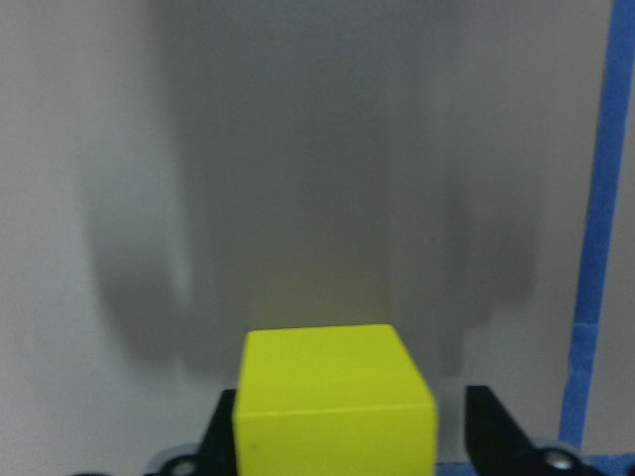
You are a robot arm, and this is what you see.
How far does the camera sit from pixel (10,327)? About 155 mm
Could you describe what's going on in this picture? A bright yellow block sits at the bottom of the view, between the dark fingers of a gripper. Behind it is a plain grey surface with soft shadows, and blue strips run along the right side and the bottom edge.
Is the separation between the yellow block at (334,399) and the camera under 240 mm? Yes
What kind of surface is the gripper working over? It's a smooth, plain grey surface marked with blue strips.
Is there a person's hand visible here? No, there isn't.
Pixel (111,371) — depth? About 161 mm
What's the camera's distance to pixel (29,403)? About 161 mm
